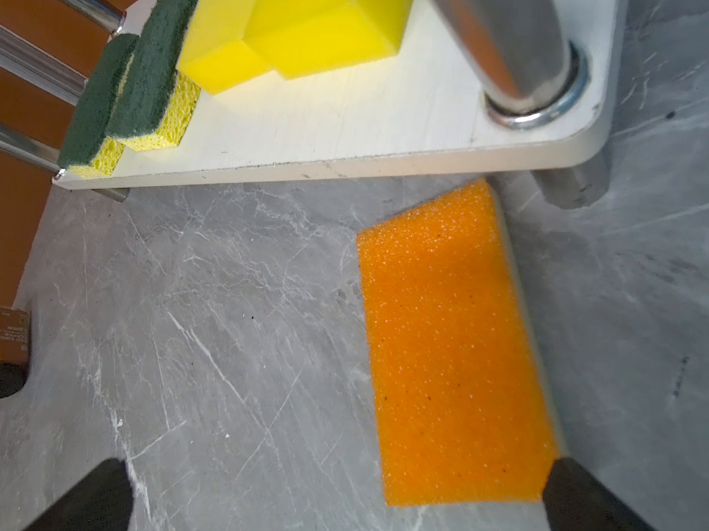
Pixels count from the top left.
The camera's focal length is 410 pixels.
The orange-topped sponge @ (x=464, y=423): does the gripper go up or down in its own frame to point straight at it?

The gripper should go down.

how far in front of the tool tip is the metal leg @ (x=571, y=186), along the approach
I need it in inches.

3.4 inches in the pointing direction.

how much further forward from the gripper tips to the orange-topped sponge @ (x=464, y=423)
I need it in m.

Approx. 0.047 meters.

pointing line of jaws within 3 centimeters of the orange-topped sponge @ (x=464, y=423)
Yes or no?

No.

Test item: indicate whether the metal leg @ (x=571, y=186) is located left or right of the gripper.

I'm going with right.

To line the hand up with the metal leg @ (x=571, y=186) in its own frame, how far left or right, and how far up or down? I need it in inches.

Move the gripper 3.5 inches right and 1.4 inches up.

